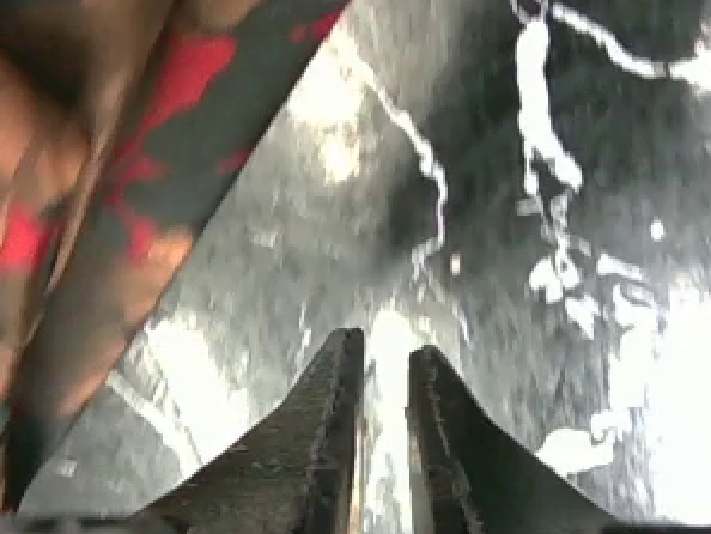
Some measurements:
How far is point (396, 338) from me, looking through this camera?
I'd estimate 16.3 cm.
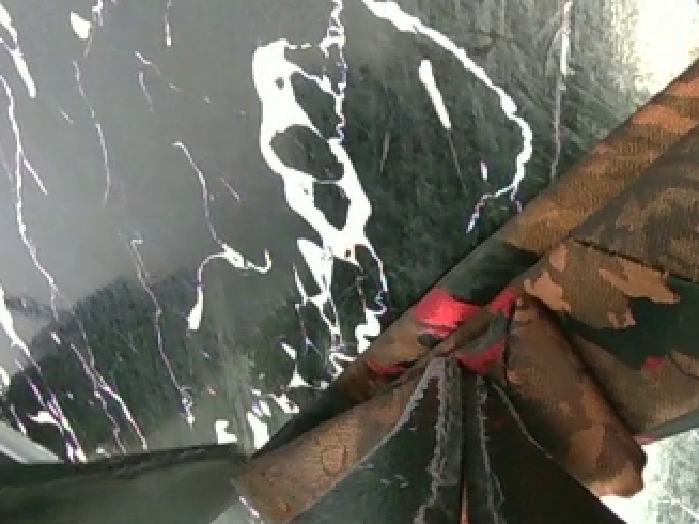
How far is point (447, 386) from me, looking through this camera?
I'd estimate 13.0 cm.
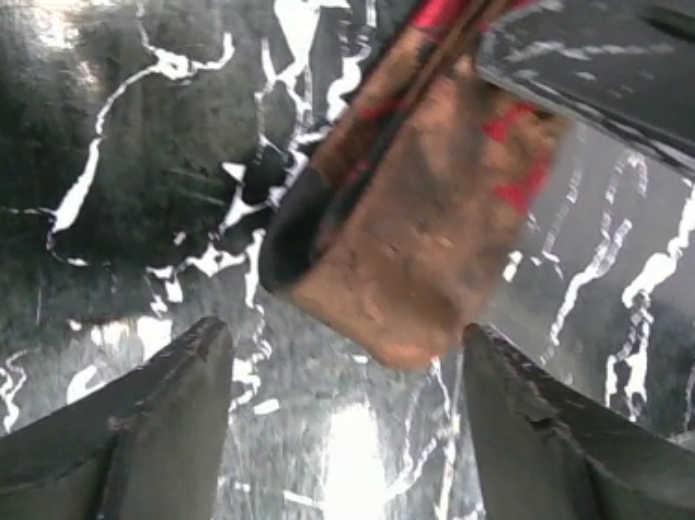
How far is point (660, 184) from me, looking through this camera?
I'd estimate 22.0 cm.
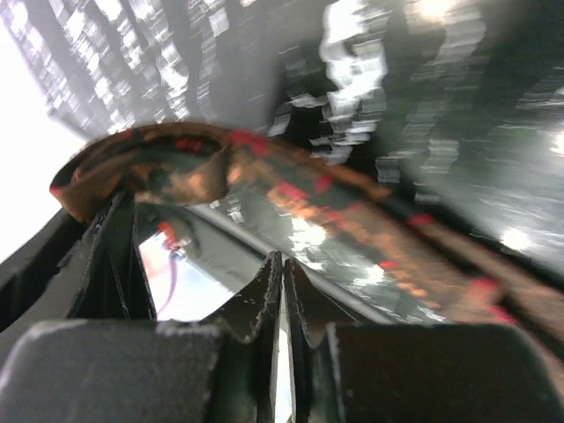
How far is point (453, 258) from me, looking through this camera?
I'd estimate 17.3 cm.
